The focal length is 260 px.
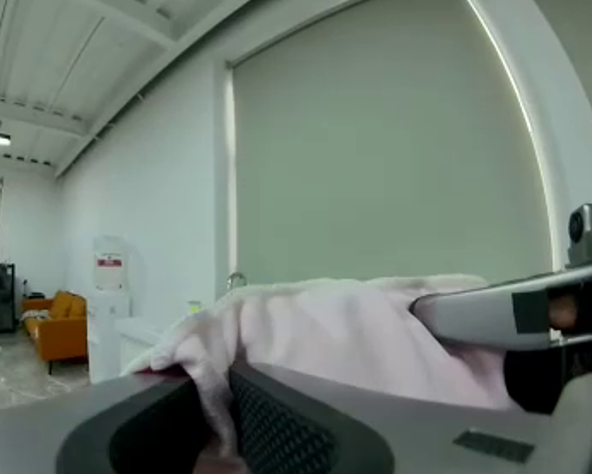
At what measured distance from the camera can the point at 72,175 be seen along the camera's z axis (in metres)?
3.119

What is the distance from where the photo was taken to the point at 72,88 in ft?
5.902

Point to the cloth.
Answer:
(339, 331)

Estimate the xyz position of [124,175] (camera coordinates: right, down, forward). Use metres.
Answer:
(-1.641, -0.624, 2.112)

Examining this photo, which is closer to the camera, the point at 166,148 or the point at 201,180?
the point at 201,180

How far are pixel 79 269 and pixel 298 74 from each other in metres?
3.453

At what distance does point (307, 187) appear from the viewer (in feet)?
4.573

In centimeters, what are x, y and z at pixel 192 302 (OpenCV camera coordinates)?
(-59.1, 38.9, 140.6)

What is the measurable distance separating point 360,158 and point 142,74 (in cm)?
195.2

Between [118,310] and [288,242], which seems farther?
[118,310]

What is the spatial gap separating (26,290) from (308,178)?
194.72 inches

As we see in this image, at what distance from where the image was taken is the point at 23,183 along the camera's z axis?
2.882 metres

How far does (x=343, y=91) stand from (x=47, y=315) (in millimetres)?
4070

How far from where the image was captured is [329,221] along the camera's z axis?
132.4 cm

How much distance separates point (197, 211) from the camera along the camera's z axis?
1541mm

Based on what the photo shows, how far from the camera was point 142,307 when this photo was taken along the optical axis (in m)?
1.777

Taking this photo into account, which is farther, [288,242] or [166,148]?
[166,148]

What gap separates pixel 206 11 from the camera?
1.379 m
